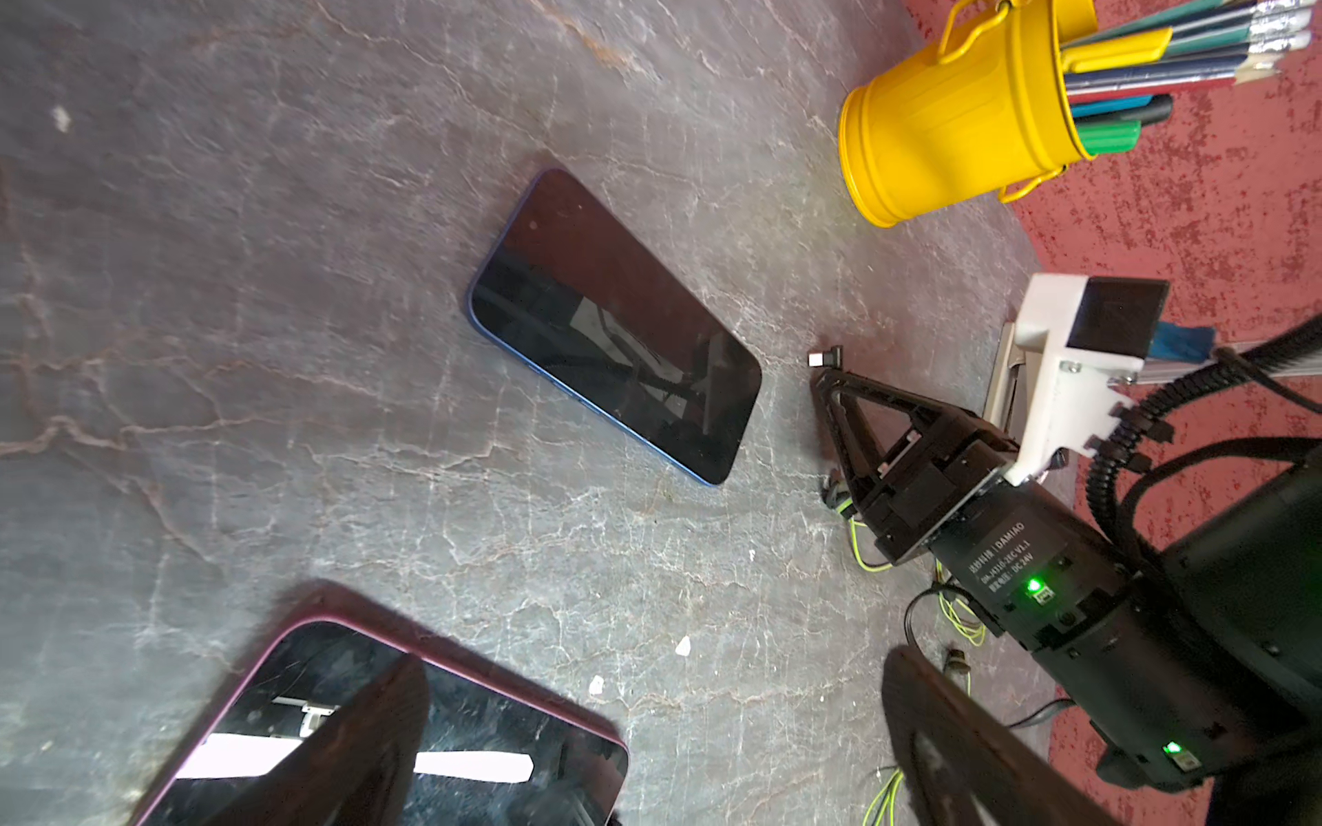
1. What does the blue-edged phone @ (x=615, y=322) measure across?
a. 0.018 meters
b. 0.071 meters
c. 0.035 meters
b
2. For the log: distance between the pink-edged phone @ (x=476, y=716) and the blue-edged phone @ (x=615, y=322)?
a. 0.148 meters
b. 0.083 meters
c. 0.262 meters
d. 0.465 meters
a
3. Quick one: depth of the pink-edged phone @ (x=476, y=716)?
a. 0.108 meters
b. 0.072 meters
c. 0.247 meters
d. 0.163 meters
d
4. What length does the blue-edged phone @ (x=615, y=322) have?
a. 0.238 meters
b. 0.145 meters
b
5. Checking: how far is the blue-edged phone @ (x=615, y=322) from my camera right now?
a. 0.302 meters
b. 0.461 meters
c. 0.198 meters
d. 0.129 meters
c
